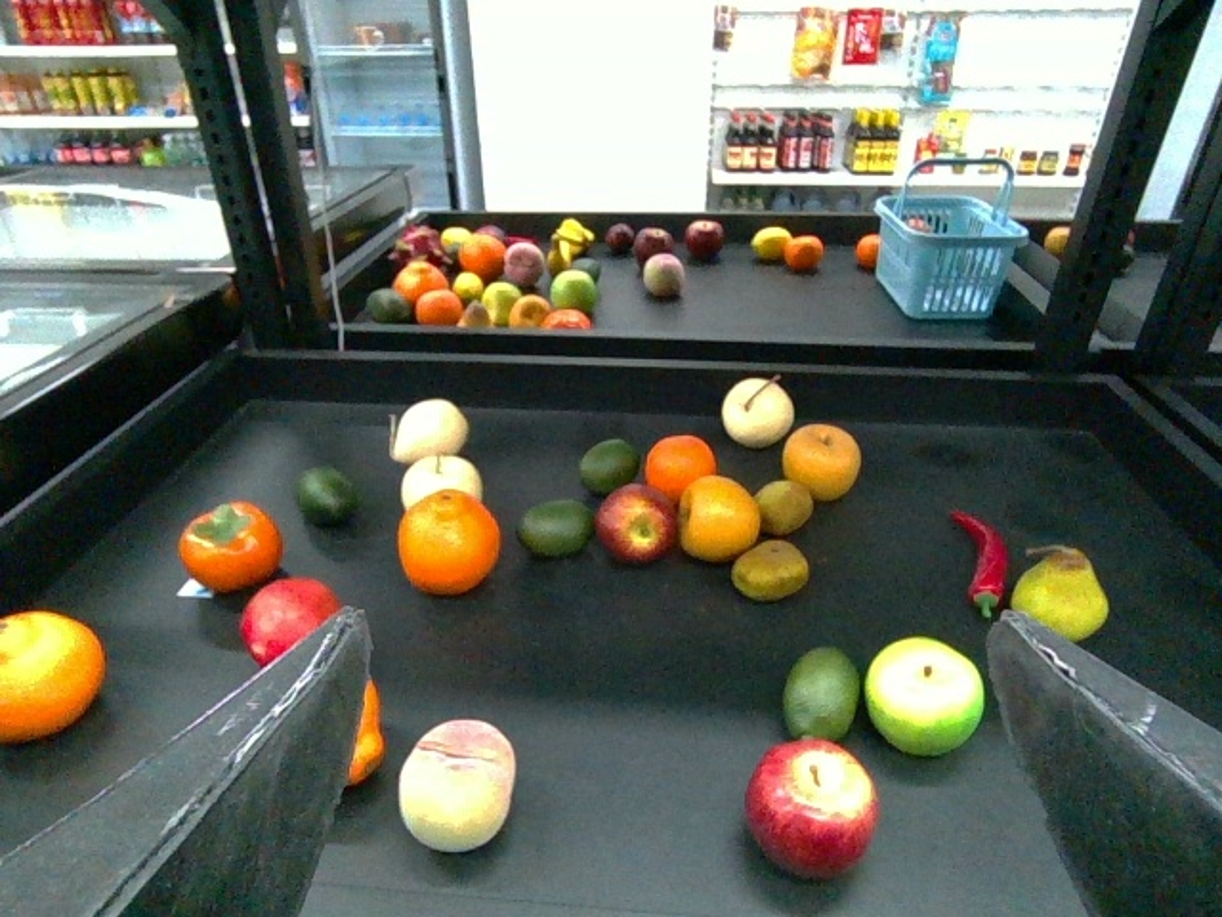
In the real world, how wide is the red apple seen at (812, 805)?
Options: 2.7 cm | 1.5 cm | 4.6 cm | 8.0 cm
8.0 cm
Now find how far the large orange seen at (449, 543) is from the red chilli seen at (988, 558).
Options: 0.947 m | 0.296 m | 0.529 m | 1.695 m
0.529 m
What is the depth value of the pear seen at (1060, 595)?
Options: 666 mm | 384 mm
666 mm
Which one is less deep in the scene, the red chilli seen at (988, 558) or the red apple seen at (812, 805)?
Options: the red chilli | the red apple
the red apple
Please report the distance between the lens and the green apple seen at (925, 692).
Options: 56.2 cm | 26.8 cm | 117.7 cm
56.2 cm
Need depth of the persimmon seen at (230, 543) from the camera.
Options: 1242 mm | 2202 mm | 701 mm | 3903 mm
701 mm
